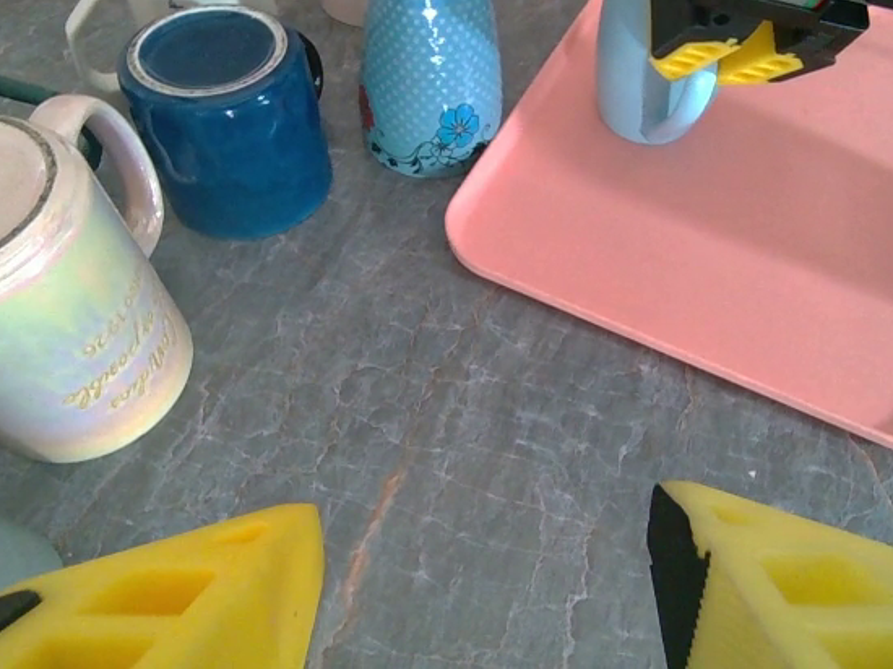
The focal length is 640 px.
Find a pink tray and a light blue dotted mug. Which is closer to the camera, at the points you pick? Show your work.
Pink tray: at (796, 250), depth ≈ 34.6 cm
Light blue dotted mug: at (431, 64), depth ≈ 31.2 cm
Depths: 31.2 < 34.6
Answer: light blue dotted mug
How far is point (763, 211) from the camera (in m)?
0.362
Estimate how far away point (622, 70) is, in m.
0.351
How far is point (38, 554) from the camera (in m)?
0.227
